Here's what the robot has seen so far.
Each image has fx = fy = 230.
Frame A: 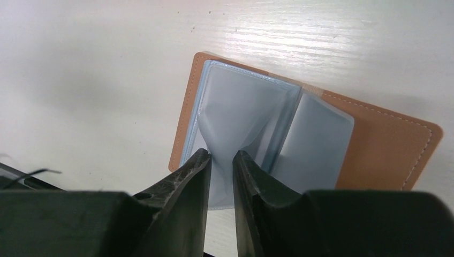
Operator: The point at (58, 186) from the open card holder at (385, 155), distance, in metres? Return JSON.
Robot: {"answer_m": 0.348}
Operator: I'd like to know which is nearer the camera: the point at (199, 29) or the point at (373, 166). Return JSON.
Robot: {"answer": "point at (373, 166)"}
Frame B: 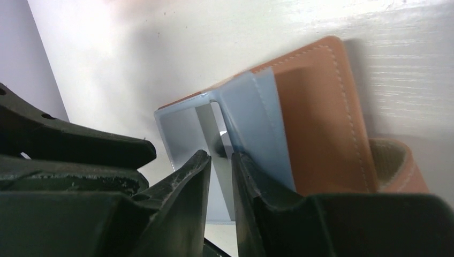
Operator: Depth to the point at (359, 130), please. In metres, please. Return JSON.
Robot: {"answer_m": 0.094}
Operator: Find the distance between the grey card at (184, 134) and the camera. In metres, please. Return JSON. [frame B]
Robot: {"answer_m": 0.171}
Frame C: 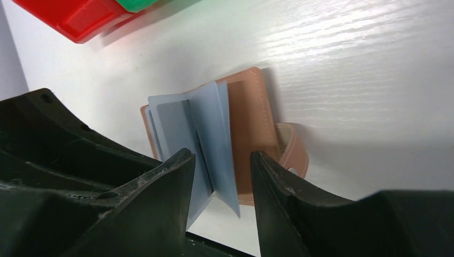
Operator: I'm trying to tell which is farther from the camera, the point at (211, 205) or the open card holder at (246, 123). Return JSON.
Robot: {"answer": "point at (211, 205)"}
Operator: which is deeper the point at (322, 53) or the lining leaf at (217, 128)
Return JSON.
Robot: {"answer": "lining leaf at (217, 128)"}
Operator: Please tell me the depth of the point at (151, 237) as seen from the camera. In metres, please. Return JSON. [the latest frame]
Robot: {"answer_m": 0.068}
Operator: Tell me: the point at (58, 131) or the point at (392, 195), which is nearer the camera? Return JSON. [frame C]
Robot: {"answer": "point at (392, 195)"}
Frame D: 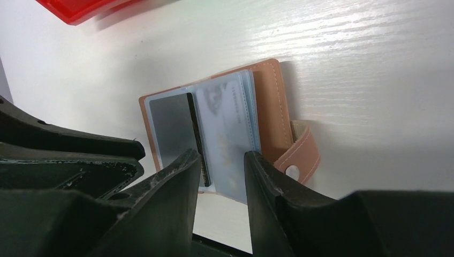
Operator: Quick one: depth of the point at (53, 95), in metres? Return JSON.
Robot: {"answer_m": 0.377}
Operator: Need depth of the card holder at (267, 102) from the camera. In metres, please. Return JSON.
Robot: {"answer_m": 0.158}
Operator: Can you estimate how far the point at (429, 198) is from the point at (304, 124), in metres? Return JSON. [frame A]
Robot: {"answer_m": 0.125}
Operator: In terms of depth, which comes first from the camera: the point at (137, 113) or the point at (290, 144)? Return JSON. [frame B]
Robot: {"answer": "point at (290, 144)"}
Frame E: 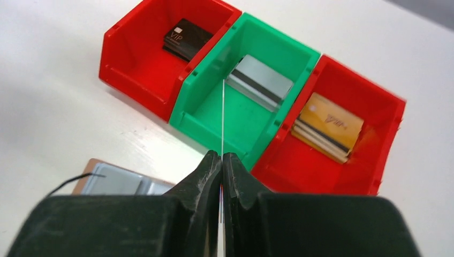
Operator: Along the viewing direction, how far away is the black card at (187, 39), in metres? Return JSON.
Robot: {"answer_m": 0.364}
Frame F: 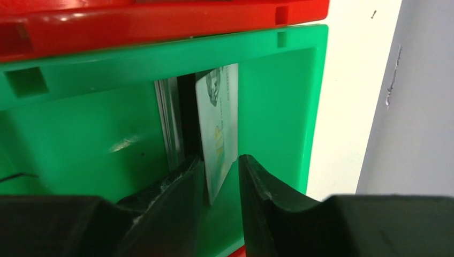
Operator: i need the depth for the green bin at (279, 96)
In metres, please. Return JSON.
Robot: {"answer_m": 0.142}
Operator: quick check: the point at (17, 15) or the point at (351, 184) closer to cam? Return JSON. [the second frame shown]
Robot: {"answer": "point at (351, 184)"}
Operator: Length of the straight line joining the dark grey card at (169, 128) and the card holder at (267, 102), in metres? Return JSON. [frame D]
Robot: {"answer_m": 0.105}
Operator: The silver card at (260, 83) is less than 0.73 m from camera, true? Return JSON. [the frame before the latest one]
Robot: {"answer": true}
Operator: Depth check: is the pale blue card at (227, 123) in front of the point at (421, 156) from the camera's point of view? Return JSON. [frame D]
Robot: {"answer": false}
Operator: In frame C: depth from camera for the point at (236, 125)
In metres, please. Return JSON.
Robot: {"answer_m": 0.179}
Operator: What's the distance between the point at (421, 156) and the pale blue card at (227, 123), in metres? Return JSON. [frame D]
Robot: {"answer_m": 0.118}
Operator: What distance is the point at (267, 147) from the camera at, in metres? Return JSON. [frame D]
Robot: {"answer_m": 0.163}
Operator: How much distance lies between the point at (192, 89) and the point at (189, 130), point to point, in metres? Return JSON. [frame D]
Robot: {"answer_m": 0.037}
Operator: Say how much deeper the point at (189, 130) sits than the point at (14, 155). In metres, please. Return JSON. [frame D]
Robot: {"answer_m": 0.071}
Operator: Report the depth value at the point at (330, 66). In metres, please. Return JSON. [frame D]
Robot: {"answer_m": 0.141}
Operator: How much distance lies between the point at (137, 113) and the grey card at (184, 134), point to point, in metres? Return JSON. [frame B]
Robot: {"answer_m": 0.111}
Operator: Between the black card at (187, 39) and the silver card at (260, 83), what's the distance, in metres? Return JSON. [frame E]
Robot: {"answer_m": 0.135}
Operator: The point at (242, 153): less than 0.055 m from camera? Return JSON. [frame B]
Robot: {"answer": false}
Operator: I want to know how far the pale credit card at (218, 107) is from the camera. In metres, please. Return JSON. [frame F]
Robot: {"answer_m": 0.148}
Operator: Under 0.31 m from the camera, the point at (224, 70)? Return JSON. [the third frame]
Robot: {"answer": true}
